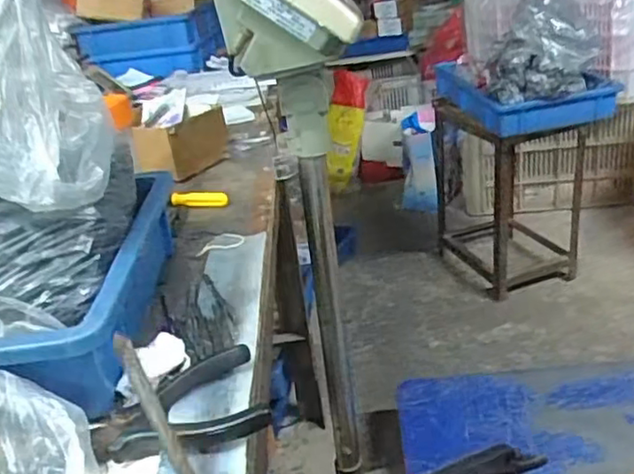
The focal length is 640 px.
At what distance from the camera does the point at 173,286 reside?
0.574m

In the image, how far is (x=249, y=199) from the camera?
2.422ft

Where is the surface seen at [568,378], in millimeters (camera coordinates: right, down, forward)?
(457, 257, 1167)

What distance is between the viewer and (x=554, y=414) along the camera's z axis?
42.66 inches

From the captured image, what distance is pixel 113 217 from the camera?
49.3 centimetres

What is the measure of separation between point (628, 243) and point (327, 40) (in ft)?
4.868

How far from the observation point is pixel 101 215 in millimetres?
481

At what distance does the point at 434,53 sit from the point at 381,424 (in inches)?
68.63

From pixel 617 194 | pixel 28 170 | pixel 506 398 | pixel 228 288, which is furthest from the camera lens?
pixel 617 194

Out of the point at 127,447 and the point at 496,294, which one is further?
the point at 496,294

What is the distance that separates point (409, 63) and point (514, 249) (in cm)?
117.0

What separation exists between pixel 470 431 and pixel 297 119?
627 millimetres

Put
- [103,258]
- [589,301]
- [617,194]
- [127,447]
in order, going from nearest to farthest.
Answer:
[127,447] < [103,258] < [589,301] < [617,194]

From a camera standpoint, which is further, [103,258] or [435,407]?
[435,407]

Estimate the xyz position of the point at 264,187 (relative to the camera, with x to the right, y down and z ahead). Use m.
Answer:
(-0.062, -0.058, 0.760)

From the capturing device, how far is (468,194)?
208.6 cm

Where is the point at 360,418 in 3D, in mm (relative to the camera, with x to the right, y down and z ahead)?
(84, 349, 1229)

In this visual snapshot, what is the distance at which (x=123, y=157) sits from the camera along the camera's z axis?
0.522 meters

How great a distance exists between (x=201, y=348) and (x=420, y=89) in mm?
2160

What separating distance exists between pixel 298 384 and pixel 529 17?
897 millimetres

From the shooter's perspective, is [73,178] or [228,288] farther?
[228,288]

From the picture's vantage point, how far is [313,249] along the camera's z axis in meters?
0.914

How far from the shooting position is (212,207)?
28.31 inches
